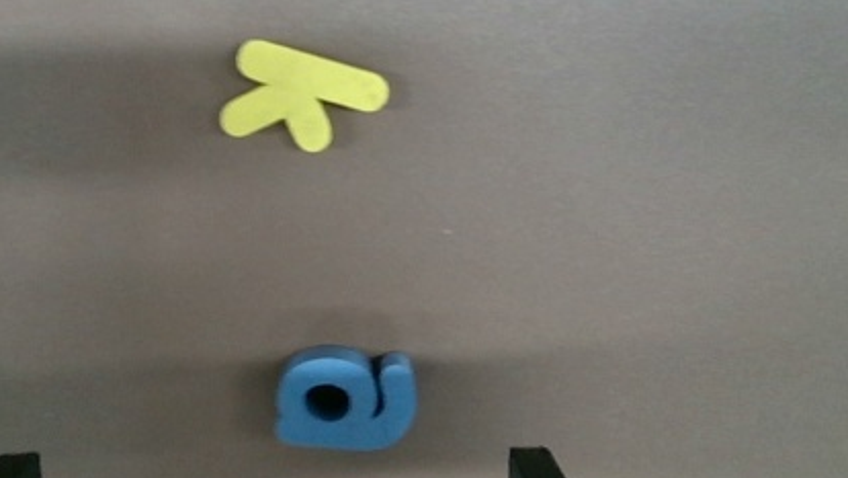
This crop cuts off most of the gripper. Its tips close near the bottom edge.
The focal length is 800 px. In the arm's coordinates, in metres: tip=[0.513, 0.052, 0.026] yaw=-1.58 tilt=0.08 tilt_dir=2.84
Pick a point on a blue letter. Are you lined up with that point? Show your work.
Blue letter: pixel (347, 399)
Where the gripper would land: (284, 405)
Error right in the image ≈ 0.015 m
Error up in the image ≈ -0.001 m
Image right, in the arm's axes = (cos(yaw), sin(yaw)) = (cos(-1.58), sin(-1.58)) = (-0.009, -1.000)
Image up, in the arm's axes = (-sin(yaw), cos(yaw)) = (1.000, -0.009)
Move = error right × image right + error up × image up = 0.015 × (-0.009, -1.000) + (-0.001) × (1.000, -0.009) = (-0.001, -0.015) m
New position = tip + move = (0.513, 0.052) + (-0.001, -0.015) = (0.512, 0.037) m
Length of the move = √((-0.001)² + (-0.015)²) = 0.015 m
Lined up (within 0.02 m)? 0.015 < 0.02, so yes
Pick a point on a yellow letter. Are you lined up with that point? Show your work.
Yellow letter: pixel (302, 93)
Where the gripper would land: (284, 405)
Error right in the image ≈ 0.005 m
Error up in the image ≈ 0.075 m
Image right, in the arm's axes = (cos(yaw), sin(yaw)) = (cos(-1.58), sin(-1.58)) = (-0.009, -1.000)
Image up, in the arm's axes = (-sin(yaw), cos(yaw)) = (1.000, -0.009)
Move = error right × image right + error up × image up = 0.005 × (-0.009, -1.000) + 0.075 × (1.000, -0.009) = (0.075, -0.006) m
New position = tip + move = (0.513, 0.052) + (0.075, -0.006) = (0.588, 0.046) m
Length of the move = √(0.075² + (-0.006)²) = 0.075 m
Lined up (within 0.02 m)? 0.075 ≥ 0.02, so no
